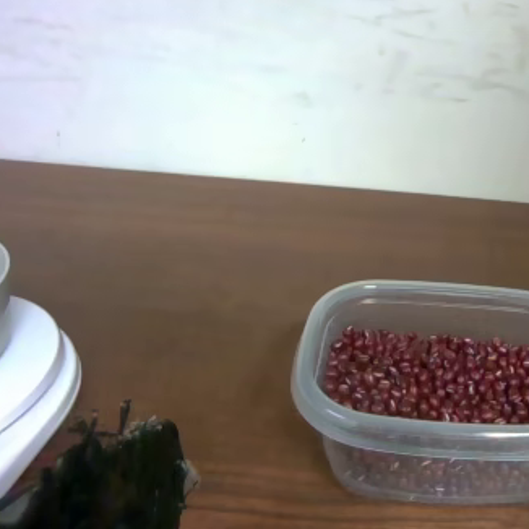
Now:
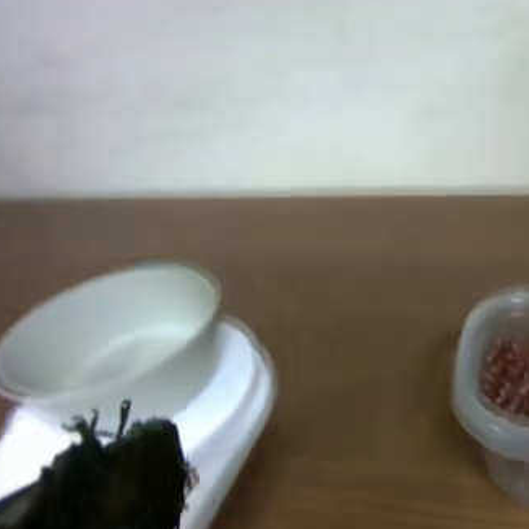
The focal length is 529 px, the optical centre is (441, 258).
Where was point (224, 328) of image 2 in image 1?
[21, 304]
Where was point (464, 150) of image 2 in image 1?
[334, 139]
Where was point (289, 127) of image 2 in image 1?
[137, 90]
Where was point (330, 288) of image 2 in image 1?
[169, 269]
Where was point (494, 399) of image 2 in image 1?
[338, 387]
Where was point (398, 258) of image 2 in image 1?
[252, 243]
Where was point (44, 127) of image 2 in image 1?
out of view
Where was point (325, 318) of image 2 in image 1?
[159, 302]
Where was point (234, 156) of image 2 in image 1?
[64, 115]
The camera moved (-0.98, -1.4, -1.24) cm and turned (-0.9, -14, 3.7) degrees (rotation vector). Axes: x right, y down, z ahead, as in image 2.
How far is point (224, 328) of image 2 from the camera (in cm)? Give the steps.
Same point in image 1: (21, 304)
Lens distortion: too large to triangulate
Depth by eye ≈ 37.3 cm
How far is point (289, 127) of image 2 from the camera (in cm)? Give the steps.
Same point in image 1: (137, 90)
Lens distortion: small
Corrected for the turn = (137, 90) rotated by (0.9, 14, -3.7) degrees = (280, 112)
Disparity in y = 112 − 127 = -15 px
Pixels from centre = 112 − 258 = -146 px
Depth = (focal length × move down − pixels from centre × move ahead) ÷ disparity = (529 × (-1.4) − (-146) × (-1.24)) ÷ (-15) = (-740.6 − 181.04) ÷ (-15) = -921.64 ÷ (-15) = 61.4 cm
